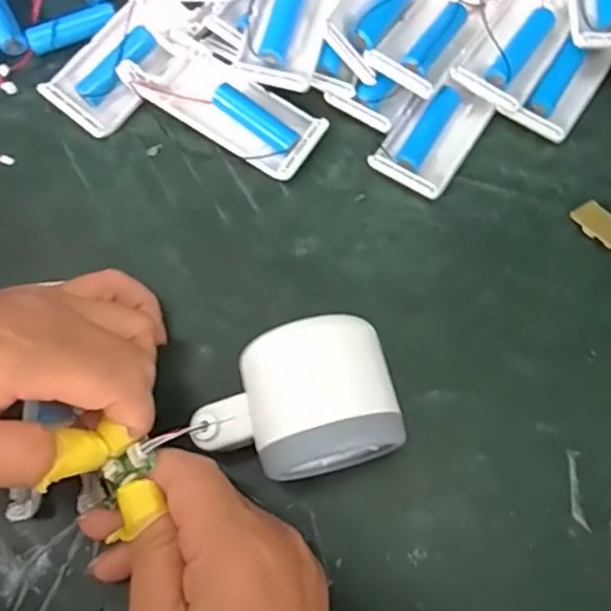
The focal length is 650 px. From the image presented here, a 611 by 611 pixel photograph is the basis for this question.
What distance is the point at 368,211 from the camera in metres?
0.330

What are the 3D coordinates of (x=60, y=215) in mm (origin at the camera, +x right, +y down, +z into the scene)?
(-124, -46, 341)

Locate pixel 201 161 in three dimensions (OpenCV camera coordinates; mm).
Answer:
(-55, -76, 348)

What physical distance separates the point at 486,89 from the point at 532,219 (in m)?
0.071

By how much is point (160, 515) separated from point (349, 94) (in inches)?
8.64

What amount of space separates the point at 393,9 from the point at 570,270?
0.516 ft

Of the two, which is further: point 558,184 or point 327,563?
point 558,184

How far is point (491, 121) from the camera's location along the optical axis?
0.338m

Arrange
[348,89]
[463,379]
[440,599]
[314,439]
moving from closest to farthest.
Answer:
1. [314,439]
2. [440,599]
3. [463,379]
4. [348,89]

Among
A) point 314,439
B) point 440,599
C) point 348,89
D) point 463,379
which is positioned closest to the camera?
point 314,439

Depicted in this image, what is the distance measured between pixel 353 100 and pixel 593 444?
20.5 centimetres

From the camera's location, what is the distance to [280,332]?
260 mm

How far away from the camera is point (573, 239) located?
0.314 m

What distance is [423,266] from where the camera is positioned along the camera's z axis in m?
0.319

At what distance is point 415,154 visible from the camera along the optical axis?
32.7cm

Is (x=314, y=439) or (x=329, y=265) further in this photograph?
(x=329, y=265)

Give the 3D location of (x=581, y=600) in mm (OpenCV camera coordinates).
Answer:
(115, 123, 264)

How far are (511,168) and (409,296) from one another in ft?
0.293

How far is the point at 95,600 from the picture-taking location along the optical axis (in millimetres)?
284

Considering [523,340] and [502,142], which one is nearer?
[523,340]

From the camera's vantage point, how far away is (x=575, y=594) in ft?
0.870

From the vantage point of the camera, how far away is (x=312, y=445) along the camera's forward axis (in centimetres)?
24.2

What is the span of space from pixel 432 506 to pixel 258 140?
0.656ft
